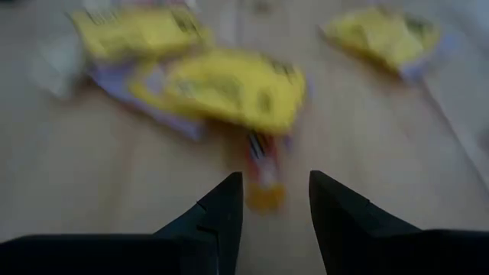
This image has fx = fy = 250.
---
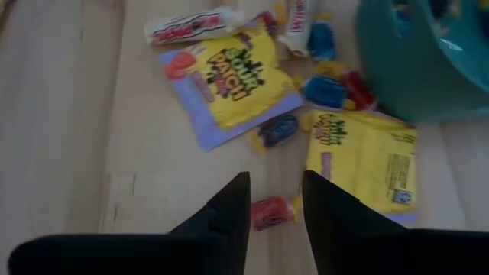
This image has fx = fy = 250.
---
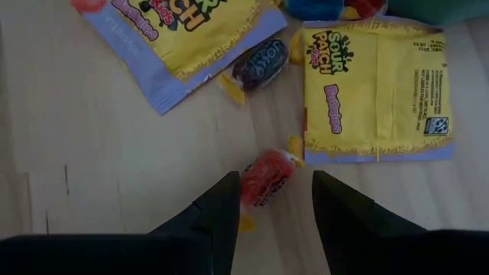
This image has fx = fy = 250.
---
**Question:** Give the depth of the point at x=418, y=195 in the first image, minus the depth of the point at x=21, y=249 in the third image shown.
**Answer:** 8.7 cm

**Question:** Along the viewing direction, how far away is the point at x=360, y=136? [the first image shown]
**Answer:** approximately 14.2 cm

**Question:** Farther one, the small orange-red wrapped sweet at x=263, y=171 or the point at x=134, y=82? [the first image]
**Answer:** the point at x=134, y=82

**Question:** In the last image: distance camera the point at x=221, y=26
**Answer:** approximately 12.3 cm

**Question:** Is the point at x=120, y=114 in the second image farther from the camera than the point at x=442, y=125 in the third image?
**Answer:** yes

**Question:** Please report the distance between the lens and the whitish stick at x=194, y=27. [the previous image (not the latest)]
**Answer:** approximately 17.6 cm

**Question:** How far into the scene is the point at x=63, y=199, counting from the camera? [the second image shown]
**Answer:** approximately 16.2 cm

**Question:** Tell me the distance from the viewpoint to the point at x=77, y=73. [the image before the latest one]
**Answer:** approximately 18.6 cm

